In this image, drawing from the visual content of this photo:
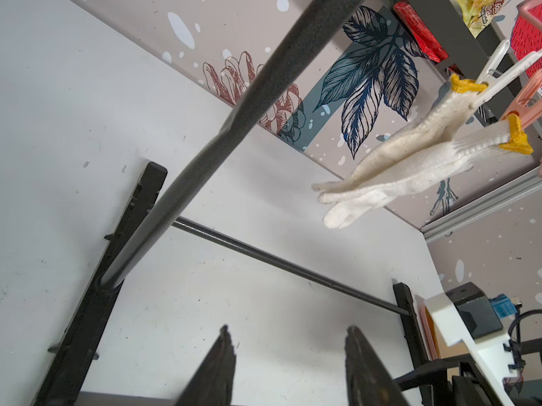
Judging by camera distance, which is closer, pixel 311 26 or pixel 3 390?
pixel 311 26

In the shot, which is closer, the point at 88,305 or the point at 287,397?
the point at 88,305

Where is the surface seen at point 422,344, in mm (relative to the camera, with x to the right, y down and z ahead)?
(307, 266, 546)

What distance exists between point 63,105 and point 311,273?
422mm

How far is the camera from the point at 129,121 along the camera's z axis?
0.405m

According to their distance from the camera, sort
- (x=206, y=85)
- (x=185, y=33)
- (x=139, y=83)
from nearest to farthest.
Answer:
(x=139, y=83) < (x=185, y=33) < (x=206, y=85)

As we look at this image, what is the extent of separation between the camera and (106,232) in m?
0.317

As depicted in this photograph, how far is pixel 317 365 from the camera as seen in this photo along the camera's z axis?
0.403 m

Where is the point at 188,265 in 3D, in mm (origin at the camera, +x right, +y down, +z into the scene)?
(-103, 73, 357)

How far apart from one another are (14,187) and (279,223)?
345mm

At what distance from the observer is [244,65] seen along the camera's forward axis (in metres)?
0.564

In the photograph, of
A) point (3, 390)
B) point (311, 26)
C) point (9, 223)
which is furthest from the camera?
point (9, 223)

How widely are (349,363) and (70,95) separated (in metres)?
0.440

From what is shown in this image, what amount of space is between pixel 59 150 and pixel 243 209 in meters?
0.249

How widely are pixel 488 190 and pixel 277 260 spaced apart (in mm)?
802

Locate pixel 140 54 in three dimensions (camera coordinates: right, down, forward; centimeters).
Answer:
(-22.9, -24.7, 48.3)

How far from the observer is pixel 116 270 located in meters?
0.241

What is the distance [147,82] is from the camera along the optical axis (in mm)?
461

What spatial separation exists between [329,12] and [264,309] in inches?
14.40

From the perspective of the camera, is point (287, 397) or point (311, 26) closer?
point (311, 26)

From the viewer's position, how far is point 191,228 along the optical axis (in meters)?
0.377

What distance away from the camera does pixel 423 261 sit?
0.798m

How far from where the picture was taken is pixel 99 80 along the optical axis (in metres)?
0.406
